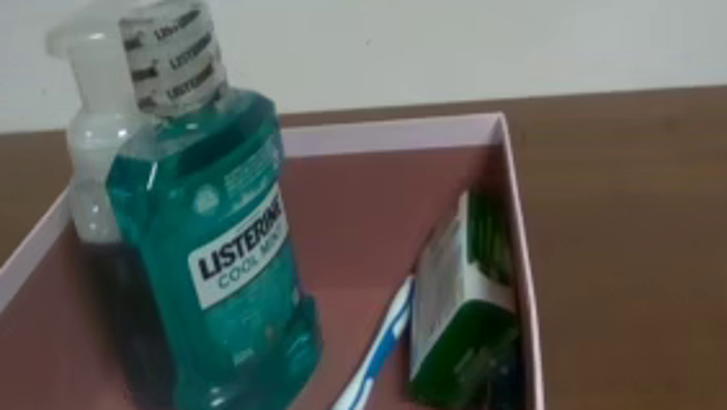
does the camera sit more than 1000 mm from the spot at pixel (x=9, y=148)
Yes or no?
no
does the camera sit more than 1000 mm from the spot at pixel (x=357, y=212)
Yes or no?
no
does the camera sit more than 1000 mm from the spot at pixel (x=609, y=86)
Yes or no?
no
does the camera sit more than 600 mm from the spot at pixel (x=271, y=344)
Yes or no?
no
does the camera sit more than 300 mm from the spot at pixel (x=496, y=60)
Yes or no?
yes
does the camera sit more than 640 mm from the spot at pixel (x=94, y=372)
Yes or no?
no
